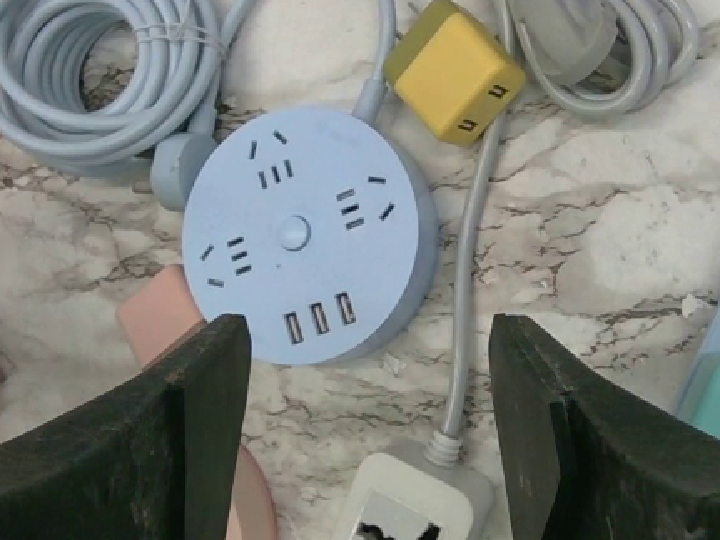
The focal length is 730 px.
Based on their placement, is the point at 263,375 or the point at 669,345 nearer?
the point at 669,345

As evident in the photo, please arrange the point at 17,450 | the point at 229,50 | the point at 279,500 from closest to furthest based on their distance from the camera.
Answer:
the point at 17,450
the point at 279,500
the point at 229,50

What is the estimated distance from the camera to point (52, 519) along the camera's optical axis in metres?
0.07

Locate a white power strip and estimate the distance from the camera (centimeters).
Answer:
(401, 537), 27.4 centimeters

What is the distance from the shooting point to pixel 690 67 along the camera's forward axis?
0.892 ft

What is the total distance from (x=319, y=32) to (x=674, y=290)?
19.4 cm

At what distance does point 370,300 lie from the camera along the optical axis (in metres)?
0.29

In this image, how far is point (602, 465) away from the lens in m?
0.08

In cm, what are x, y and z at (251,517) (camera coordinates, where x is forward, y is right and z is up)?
(31.2, -4.5, -10.4)

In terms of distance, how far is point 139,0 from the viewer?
1.071ft

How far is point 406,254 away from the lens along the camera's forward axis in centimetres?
28.2

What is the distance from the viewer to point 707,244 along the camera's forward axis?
0.27 m

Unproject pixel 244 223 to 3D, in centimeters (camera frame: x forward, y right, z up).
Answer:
(30.9, -4.8, 2.0)

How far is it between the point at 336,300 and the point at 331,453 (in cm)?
7.3

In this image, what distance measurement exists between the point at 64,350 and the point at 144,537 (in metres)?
0.31

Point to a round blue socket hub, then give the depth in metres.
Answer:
(301, 236), 0.298 metres

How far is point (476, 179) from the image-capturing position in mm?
298

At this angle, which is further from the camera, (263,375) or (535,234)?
(263,375)

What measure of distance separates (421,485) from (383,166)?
4.86 inches
